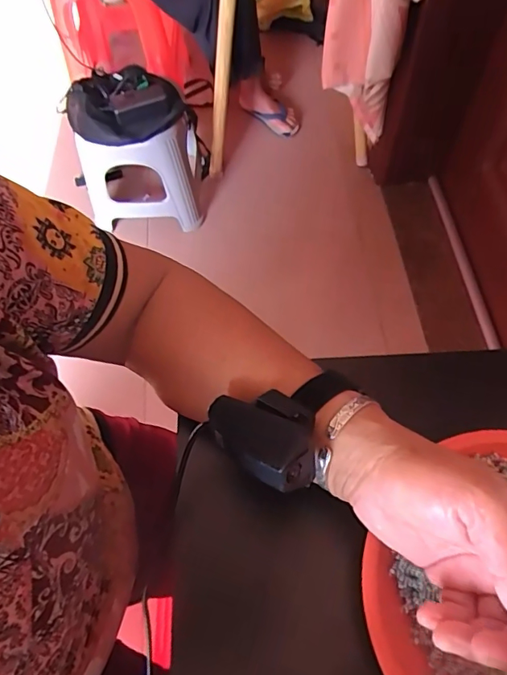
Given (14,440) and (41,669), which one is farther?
(41,669)

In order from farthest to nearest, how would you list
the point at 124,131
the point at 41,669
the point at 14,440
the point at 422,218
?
the point at 422,218 → the point at 124,131 → the point at 41,669 → the point at 14,440

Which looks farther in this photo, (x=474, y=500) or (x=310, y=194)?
(x=310, y=194)

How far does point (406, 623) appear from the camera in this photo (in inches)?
11.71

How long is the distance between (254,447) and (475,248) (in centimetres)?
118.4

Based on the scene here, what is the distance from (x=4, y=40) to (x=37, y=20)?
13.3 cm

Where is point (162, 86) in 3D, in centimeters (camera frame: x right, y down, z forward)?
(-21.3, -59.2, 115.5)

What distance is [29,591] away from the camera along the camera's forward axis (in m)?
0.288

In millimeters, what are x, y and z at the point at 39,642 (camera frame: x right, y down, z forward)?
(-133, 190, 305)

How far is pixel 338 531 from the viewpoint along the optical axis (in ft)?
1.211

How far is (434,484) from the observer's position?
234mm

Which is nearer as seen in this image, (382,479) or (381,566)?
(382,479)

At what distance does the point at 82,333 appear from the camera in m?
0.322

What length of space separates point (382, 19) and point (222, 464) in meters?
1.031

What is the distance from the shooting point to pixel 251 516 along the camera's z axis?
385 mm

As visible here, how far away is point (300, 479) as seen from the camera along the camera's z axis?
255mm

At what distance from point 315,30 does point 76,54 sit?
33.45 inches

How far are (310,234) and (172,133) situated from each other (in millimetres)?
499

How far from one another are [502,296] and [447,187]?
37.8cm

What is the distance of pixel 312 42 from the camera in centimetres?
169.7

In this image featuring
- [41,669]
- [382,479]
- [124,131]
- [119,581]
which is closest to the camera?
[382,479]

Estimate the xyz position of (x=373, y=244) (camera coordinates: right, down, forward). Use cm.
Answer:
(34.1, -26.3, 139.0)

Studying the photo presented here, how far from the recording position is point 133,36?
1780 mm
